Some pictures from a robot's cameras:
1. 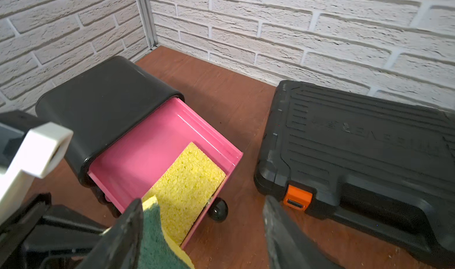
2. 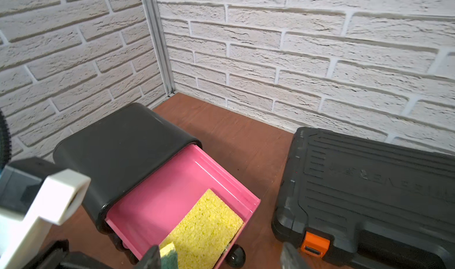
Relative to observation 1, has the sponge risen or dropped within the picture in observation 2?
dropped

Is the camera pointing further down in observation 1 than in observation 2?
yes

